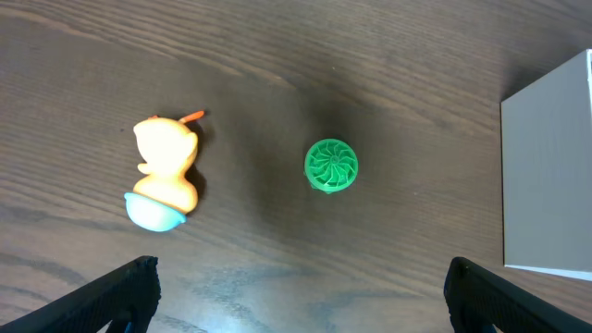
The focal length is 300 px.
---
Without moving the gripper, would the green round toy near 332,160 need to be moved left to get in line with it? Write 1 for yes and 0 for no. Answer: 1
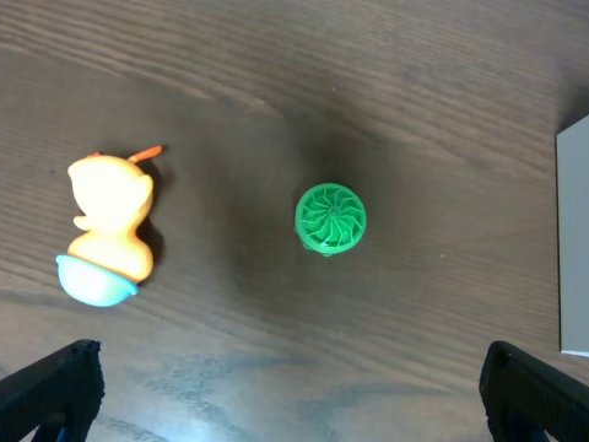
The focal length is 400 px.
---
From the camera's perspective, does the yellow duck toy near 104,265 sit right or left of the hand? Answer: left
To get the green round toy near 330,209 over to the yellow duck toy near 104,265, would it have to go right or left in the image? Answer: left
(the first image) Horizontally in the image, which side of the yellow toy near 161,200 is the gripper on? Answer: right
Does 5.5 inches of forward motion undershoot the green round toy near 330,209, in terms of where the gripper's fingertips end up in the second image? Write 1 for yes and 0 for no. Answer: 1
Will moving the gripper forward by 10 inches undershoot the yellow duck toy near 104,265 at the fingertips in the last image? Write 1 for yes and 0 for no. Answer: 0
